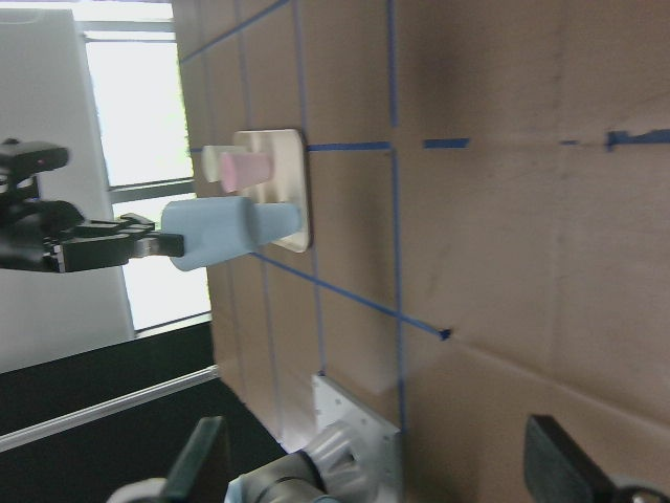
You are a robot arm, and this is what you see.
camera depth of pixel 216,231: 0.544 m
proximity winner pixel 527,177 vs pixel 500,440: Pixel 527,177
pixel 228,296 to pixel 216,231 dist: 0.854 m
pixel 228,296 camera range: 1.365 m
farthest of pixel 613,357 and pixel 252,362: Pixel 252,362
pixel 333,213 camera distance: 0.798 m
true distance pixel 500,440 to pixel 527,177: 0.314 m
